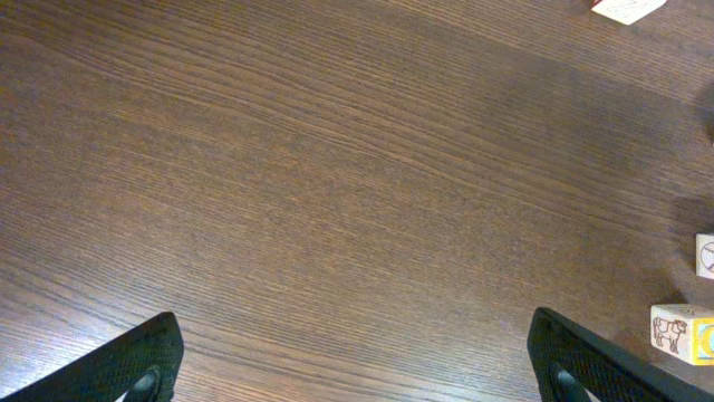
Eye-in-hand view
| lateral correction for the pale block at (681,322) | Right |
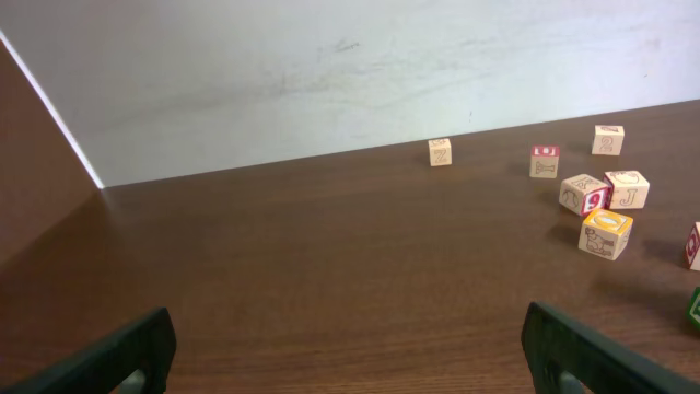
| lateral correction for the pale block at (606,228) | Right |
